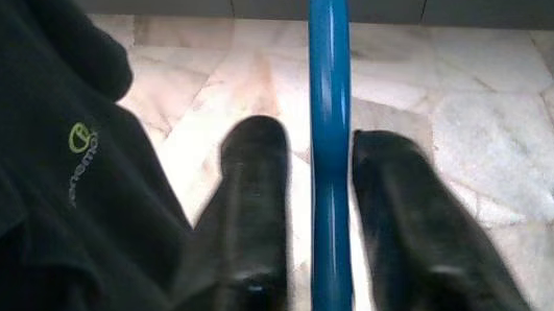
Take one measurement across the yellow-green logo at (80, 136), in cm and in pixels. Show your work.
Actual size ≈ 2.1 cm
Endpoints: (80, 122), (80, 152)
Apparent size = 152 - 122 = 30 px
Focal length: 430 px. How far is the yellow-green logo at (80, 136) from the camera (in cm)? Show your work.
Distance = focal length · actual size / apparent size = 430 · 2.1 / 30 = 30.1 cm
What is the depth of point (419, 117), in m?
0.991
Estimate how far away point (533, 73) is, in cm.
104.0
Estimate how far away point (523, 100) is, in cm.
99.6
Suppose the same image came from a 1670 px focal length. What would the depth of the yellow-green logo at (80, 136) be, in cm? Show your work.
Distance = focal length · actual size / apparent size = 1670 · 2.1 / 30 = 116.9 cm
